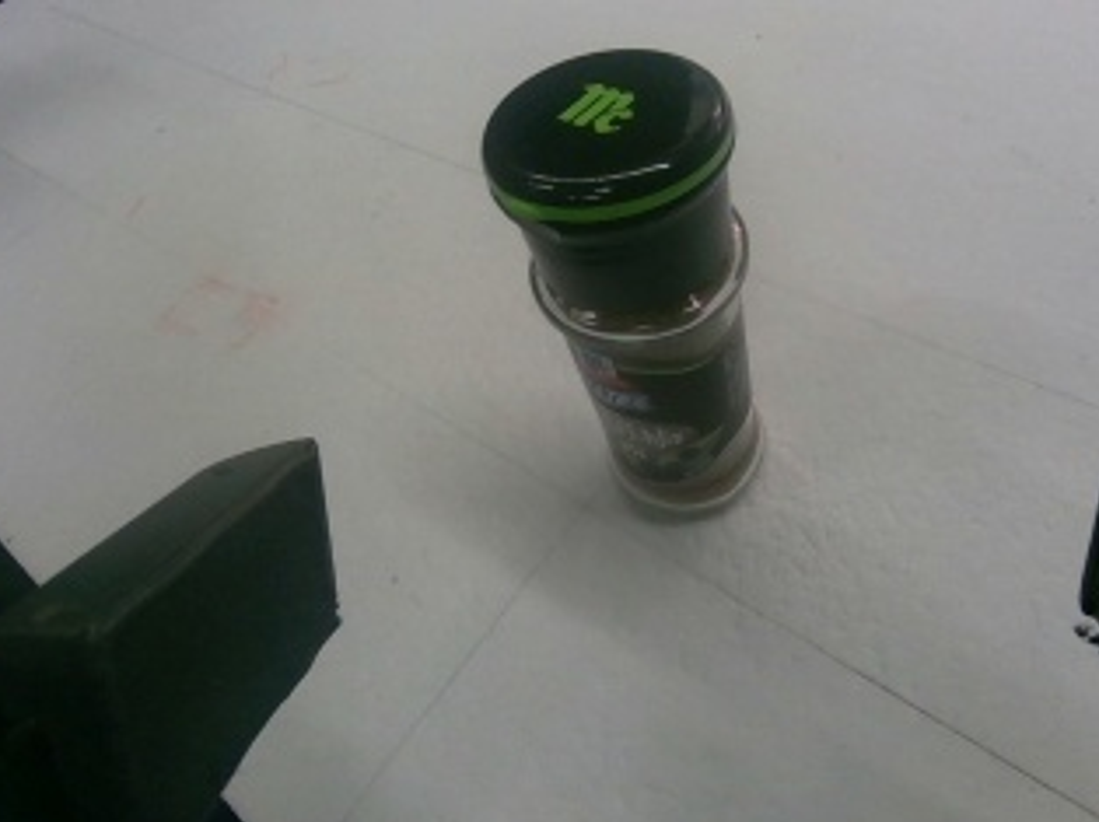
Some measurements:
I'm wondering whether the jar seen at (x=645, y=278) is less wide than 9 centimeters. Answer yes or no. Yes
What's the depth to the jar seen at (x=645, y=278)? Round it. 5 inches
